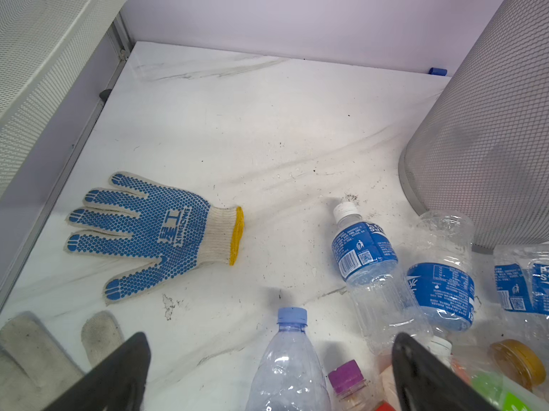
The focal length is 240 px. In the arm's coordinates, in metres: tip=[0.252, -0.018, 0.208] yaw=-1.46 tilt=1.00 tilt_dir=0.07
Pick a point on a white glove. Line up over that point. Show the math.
White glove: pixel (10, 362)
Spot straight below the gripper: (257, 357)
Offset right in the picture ≈ -0.243 m
Offset up in the picture ≈ -0.004 m
Picture right, in the arm's axes = (cos(yaw), sin(yaw)) = (cos(-1.46), sin(-1.46)) = (0.111, -0.994)
Picture up, in the arm's axes = (-sin(yaw), cos(yaw)) = (0.994, 0.111)
Move = offset right × picture right + offset up × picture up = -0.243 × (0.111, -0.994) + (-0.004) × (0.994, 0.111) = (-0.031, 0.241) m
Goal = tip + move = (0.252, -0.018) + (-0.031, 0.241) = (0.221, 0.223) m
Distance to move = √((-0.031)² + 0.241²) = 0.243 m
Already lined up (within 0.02 m)? 0.243 ≥ 0.02, so no
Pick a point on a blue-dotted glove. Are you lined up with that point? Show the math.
Blue-dotted glove: pixel (151, 229)
Spot straight below the gripper: (257, 357)
Offset right in the picture ≈ -0.140 m
Offset up in the picture ≈ 0.135 m
Picture right, in the arm's axes = (cos(yaw), sin(yaw)) = (cos(-1.46), sin(-1.46)) = (0.111, -0.994)
Picture up, in the arm's axes = (-sin(yaw), cos(yaw)) = (0.994, 0.111)
Move = offset right × picture right + offset up × picture up = -0.140 × (0.111, -0.994) + 0.135 × (0.994, 0.111) = (0.119, 0.154) m
Goal = tip + move = (0.252, -0.018) + (0.119, 0.154) = (0.371, 0.136) m
Distance to move = √(0.119² + 0.154²) = 0.195 m
Lined up (within 0.02 m)? 0.195 ≥ 0.02, so no
